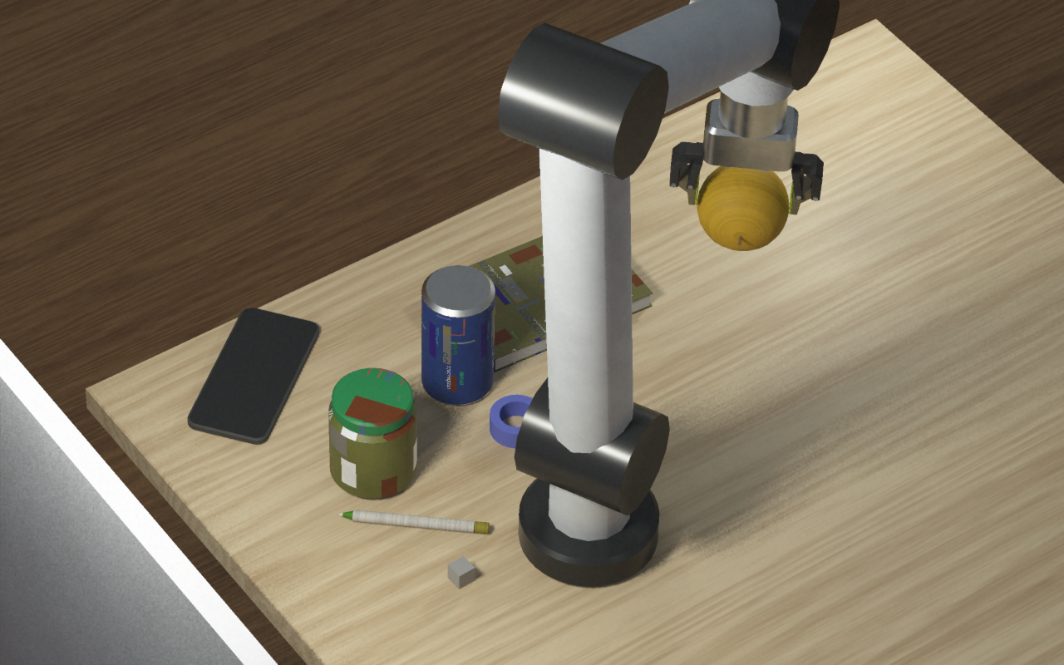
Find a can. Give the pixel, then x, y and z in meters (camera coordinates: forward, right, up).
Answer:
[457, 334], at (3.727, -0.067, -0.002)

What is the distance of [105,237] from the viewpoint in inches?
195.21

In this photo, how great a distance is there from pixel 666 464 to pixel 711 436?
55 mm

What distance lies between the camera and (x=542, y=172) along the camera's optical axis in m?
3.318

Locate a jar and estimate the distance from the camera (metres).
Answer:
(372,433), 3.652 metres

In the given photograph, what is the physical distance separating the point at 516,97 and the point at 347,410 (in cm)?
50.9

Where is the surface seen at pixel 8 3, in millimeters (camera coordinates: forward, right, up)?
(5253, -660, 415)

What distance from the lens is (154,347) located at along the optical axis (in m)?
4.830

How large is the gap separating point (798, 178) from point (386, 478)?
45.2cm

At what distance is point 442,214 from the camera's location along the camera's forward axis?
4997mm

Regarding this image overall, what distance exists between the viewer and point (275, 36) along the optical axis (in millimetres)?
5219

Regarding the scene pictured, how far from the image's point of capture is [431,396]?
12.460 ft

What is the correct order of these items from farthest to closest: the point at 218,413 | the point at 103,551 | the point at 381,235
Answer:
the point at 381,235 > the point at 218,413 > the point at 103,551

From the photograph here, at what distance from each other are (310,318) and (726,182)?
16.80 inches

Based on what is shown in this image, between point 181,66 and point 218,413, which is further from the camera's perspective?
point 181,66

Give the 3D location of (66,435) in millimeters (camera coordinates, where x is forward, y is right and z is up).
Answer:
(3151, -353, -78)

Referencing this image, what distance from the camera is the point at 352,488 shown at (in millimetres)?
3705

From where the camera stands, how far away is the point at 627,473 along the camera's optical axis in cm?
355.0

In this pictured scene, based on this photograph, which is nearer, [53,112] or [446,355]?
[446,355]
